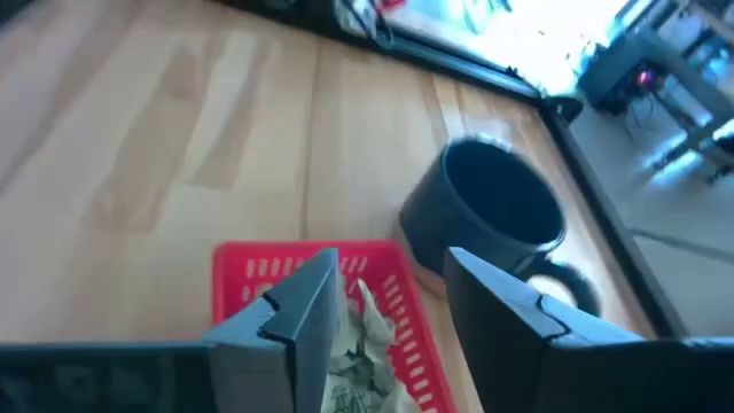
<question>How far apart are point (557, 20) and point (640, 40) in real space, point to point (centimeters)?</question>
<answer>108.7</answer>
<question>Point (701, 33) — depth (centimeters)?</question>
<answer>291.2</answer>
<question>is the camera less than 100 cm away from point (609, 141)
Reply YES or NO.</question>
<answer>NO</answer>
